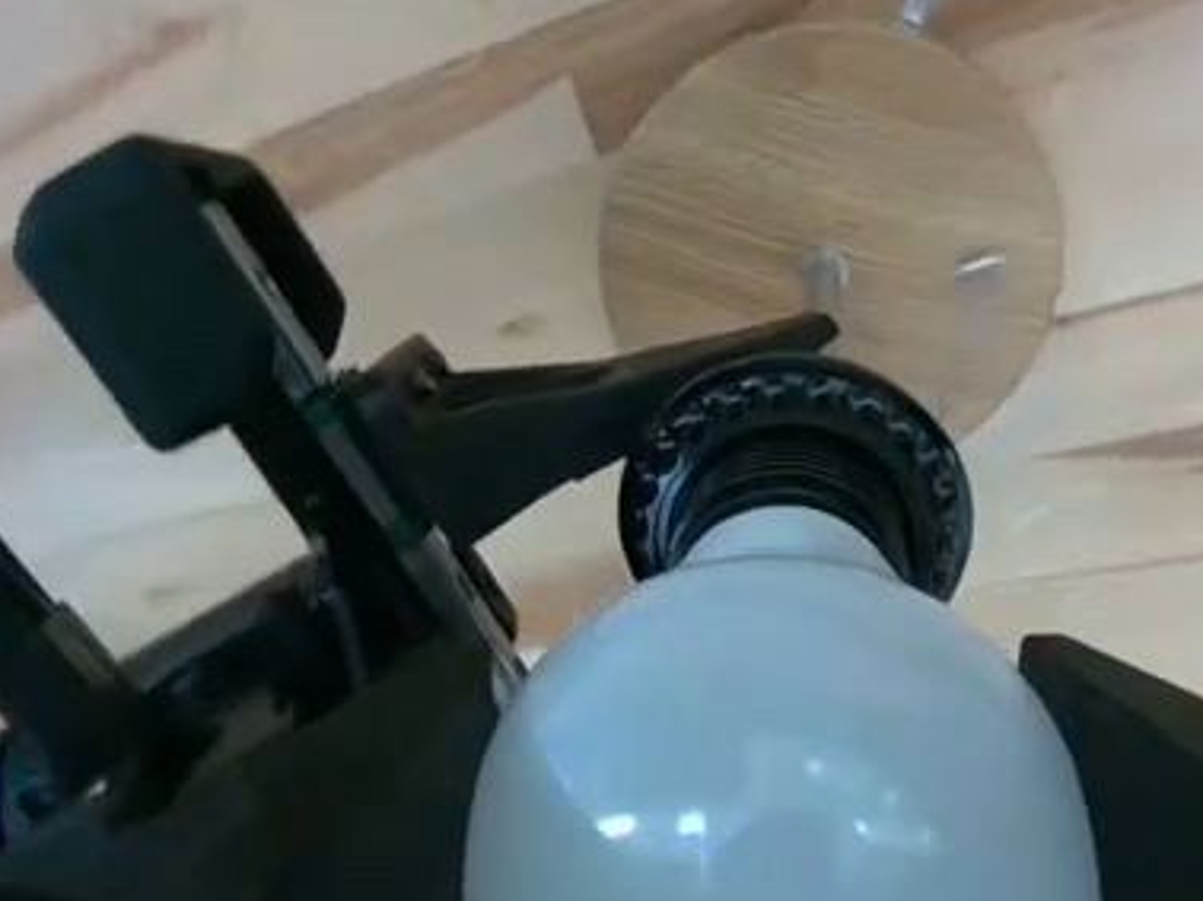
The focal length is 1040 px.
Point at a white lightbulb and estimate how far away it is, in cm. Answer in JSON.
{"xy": [778, 832], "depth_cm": 8.0}
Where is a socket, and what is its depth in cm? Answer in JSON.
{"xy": [794, 485], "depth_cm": 14.4}
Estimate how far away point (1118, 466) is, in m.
0.353
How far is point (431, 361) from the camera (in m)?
0.184
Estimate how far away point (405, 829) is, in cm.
8.0
